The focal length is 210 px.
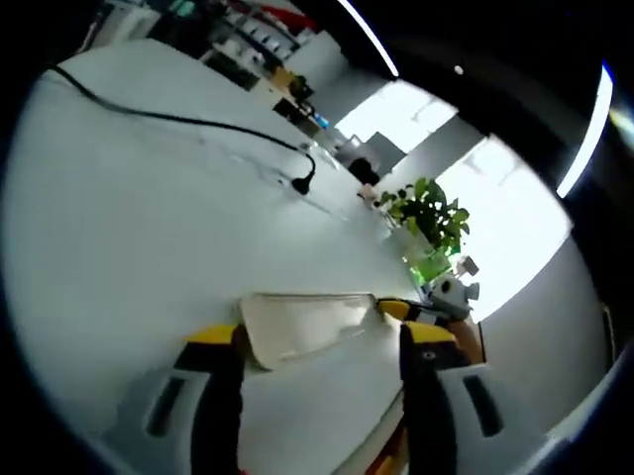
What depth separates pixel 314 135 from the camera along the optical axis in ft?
9.302

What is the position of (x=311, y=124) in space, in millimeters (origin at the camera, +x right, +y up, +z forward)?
(-170, 1603, 2718)

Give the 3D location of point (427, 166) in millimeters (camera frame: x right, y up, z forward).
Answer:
(1419, 916, 2456)

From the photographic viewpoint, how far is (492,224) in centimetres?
181.7

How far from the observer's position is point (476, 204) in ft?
6.539

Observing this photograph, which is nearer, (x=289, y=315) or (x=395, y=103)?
(x=289, y=315)

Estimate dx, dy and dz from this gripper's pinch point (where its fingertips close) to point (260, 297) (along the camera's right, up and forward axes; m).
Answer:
(-0.046, 0.001, 0.025)

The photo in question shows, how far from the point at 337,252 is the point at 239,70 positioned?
3.428 m

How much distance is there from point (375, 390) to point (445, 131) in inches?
127.75

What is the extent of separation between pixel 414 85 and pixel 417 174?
198.7 centimetres

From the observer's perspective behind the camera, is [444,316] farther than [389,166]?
No

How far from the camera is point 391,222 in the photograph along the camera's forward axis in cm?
116.8

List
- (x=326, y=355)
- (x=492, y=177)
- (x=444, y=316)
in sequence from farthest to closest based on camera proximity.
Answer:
(x=492, y=177)
(x=444, y=316)
(x=326, y=355)

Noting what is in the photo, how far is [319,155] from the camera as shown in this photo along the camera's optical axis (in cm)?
77.0

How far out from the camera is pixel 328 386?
5.38 inches

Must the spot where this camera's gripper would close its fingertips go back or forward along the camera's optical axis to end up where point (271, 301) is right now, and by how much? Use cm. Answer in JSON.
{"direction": "forward", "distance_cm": 3.2}

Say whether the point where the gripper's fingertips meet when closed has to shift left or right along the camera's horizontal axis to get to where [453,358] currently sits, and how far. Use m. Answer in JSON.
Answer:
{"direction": "right", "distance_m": 0.059}

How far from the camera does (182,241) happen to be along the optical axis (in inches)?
4.84

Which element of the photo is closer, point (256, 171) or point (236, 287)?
point (236, 287)

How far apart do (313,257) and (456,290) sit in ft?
0.830

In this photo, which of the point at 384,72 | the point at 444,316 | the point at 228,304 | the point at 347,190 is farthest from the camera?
the point at 384,72

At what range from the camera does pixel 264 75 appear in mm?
1951

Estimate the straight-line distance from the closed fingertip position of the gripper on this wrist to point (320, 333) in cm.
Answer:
6.5

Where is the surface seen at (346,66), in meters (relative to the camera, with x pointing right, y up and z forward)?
(0.565, 4.111, 3.831)

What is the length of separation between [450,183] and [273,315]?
110.27 inches

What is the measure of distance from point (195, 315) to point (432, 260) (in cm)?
86.0

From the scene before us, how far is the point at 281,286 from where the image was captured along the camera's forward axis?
0.590 feet
